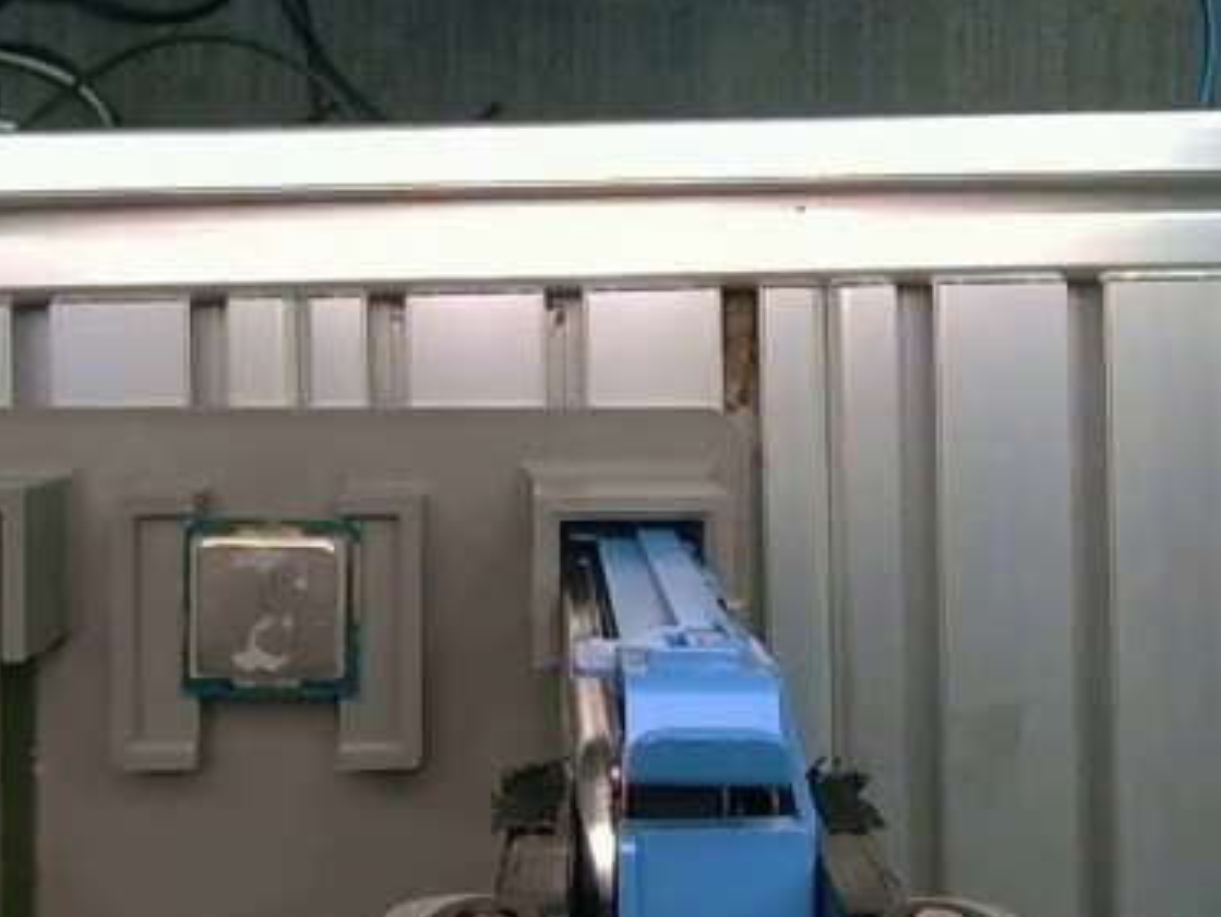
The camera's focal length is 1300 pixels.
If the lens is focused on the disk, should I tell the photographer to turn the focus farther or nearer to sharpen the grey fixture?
farther
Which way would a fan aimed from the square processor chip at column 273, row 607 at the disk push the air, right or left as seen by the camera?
right
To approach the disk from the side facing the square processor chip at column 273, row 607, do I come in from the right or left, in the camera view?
left
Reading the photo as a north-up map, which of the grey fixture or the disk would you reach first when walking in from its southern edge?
the disk
